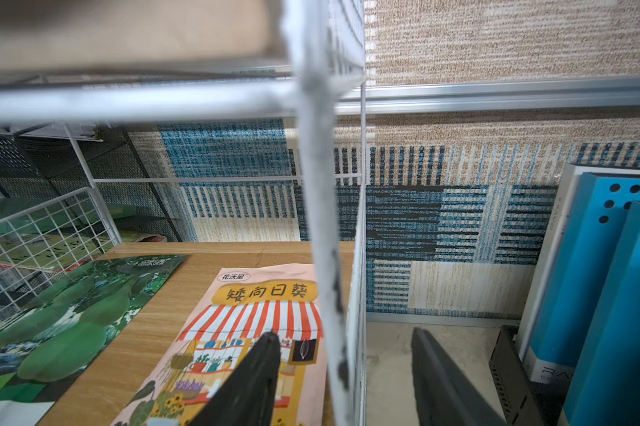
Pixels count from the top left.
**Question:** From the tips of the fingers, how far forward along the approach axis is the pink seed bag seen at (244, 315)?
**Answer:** 0.07m

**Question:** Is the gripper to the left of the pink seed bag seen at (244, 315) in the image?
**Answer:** No

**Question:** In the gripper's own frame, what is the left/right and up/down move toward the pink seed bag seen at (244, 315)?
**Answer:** 0.08m to the left, then 0.07m down

